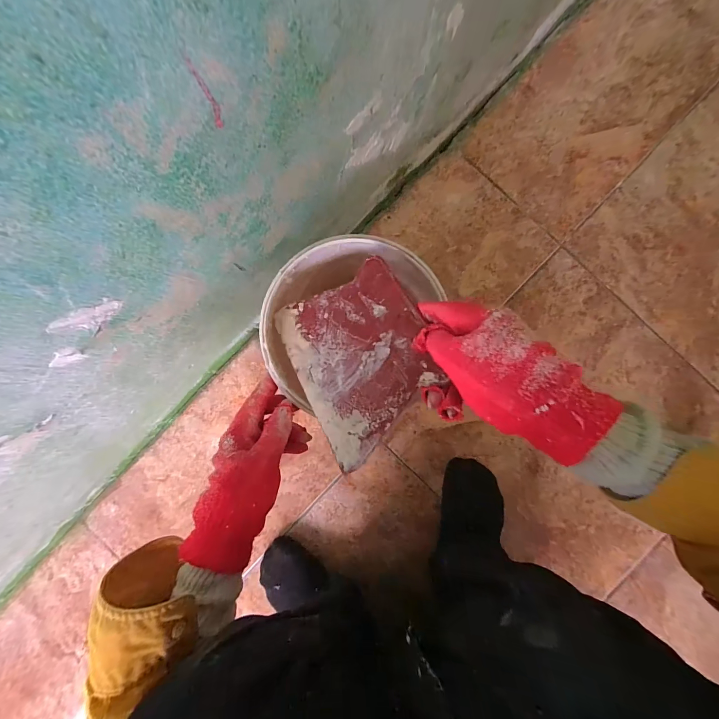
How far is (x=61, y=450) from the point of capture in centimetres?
33.4

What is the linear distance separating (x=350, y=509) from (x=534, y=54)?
751mm

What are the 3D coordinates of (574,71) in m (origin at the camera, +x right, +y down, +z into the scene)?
(0.331, -0.445, 0.521)

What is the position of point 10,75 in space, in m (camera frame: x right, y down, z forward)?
(-0.124, -0.101, 0.120)

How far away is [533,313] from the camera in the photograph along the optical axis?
0.51 metres

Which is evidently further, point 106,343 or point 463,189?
point 463,189

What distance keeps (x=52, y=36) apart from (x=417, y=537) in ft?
1.87

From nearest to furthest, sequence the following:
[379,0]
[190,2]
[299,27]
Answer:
[190,2], [299,27], [379,0]

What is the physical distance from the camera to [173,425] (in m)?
0.52

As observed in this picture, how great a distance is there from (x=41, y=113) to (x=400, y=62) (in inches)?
10.73

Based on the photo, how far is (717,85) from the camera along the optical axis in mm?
513

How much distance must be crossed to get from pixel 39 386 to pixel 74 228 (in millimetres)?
134

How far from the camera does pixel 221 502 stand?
27.6 cm

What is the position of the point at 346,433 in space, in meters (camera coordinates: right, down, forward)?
(-0.011, 0.062, 0.281)

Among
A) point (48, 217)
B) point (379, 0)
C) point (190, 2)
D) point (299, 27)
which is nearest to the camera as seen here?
point (190, 2)

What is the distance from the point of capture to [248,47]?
0.583 feet

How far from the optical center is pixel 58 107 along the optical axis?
137mm

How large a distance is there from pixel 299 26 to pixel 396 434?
444 mm

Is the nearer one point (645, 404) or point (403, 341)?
point (403, 341)

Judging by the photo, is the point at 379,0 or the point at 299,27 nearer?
the point at 299,27

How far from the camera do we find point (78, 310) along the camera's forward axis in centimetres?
22.1

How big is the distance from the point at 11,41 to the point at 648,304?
680 mm

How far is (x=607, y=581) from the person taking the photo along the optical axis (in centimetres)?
49.9
